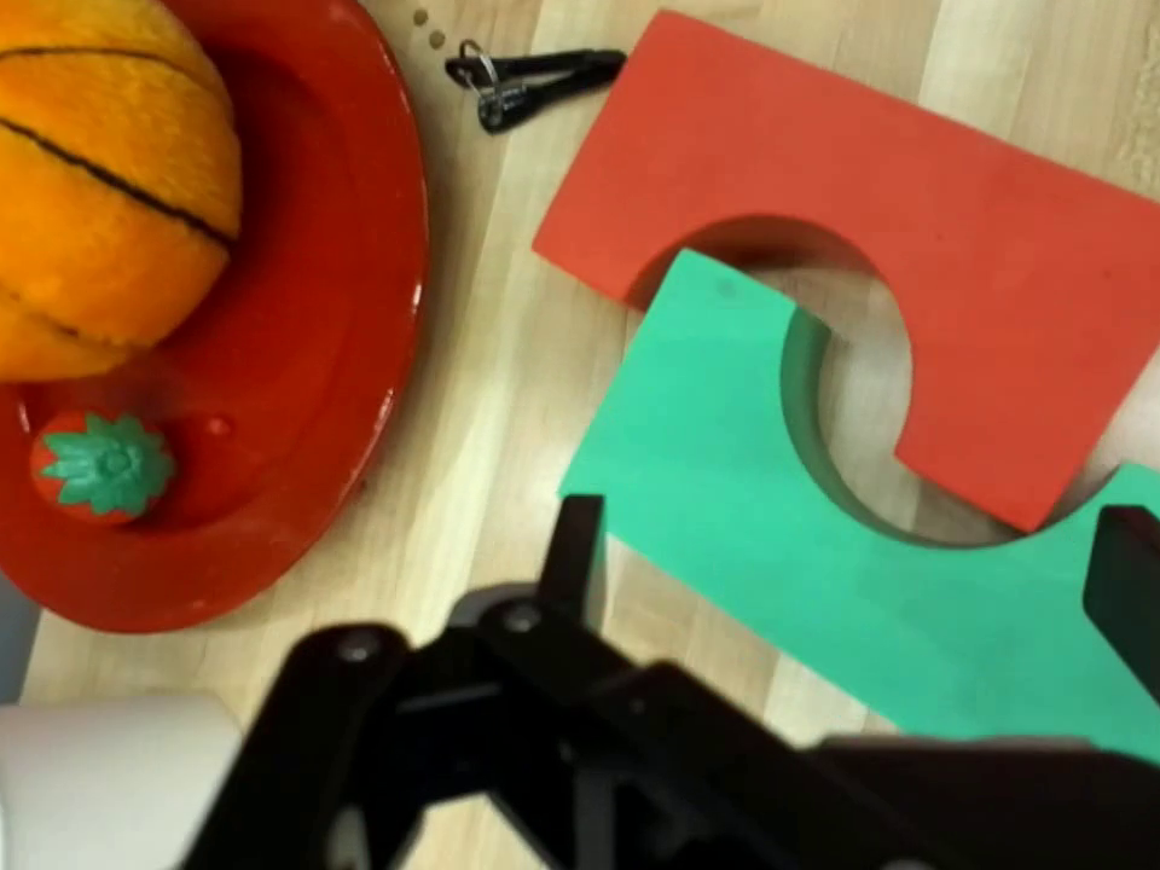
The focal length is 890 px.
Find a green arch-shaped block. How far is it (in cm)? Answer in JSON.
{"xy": [747, 496], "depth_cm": 21.3}
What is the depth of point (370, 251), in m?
0.306
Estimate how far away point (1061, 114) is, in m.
0.231
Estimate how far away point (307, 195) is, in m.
0.331
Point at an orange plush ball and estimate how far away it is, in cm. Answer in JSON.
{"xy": [70, 180], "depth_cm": 26.0}
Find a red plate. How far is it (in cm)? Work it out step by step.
Position in the image: (277, 520)
Opposite edges: (37, 602), (386, 49)
Apparent size = sqrt((386 - 37)**2 + (602 - 49)**2) = 654 px
True size ~ 24.4 cm
Distance from the camera = focal length * true size / apparent size = 890 * 24.4 / 654 = 33.2 cm
